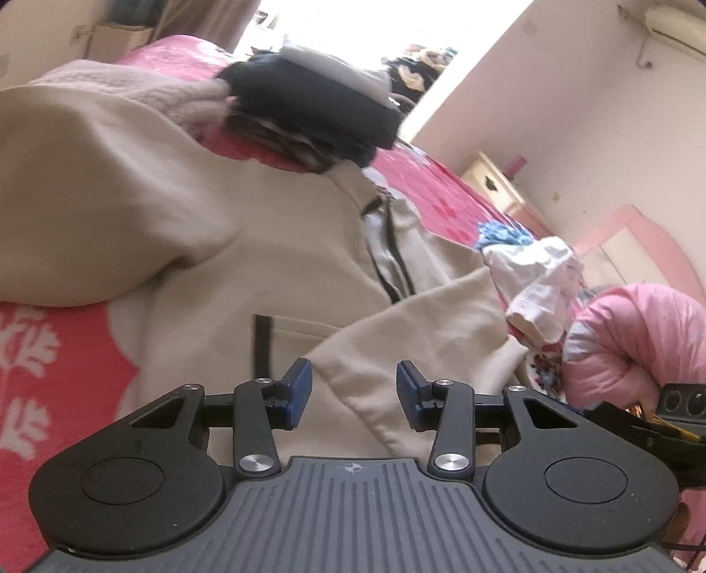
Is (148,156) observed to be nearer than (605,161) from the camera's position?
Yes

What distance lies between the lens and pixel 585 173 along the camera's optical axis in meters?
1.452

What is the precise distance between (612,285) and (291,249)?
4.873ft

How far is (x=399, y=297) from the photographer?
38.5cm

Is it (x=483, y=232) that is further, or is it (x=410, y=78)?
(x=410, y=78)

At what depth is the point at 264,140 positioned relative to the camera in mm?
453

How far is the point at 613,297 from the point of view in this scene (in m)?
0.493

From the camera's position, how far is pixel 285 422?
0.095 metres

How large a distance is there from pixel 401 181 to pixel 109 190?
625 millimetres

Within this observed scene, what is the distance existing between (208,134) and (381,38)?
2.551 metres

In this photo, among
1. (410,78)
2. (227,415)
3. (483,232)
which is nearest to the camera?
(227,415)

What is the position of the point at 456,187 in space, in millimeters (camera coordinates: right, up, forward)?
(322, 329, 971)

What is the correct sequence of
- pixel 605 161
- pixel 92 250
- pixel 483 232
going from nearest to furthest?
1. pixel 92 250
2. pixel 483 232
3. pixel 605 161

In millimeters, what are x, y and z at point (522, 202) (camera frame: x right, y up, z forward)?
(814, 436, 1416)

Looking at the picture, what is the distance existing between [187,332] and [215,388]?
0.045m

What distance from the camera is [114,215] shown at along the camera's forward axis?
0.595ft

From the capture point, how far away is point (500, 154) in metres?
1.809

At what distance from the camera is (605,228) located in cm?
127.7

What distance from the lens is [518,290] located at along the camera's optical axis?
0.633m

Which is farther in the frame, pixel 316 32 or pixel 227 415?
pixel 316 32

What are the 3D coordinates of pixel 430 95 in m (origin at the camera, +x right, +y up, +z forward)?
(0.477, 1.230, 1.769)

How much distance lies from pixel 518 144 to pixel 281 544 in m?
2.234

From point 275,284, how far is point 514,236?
75.1cm
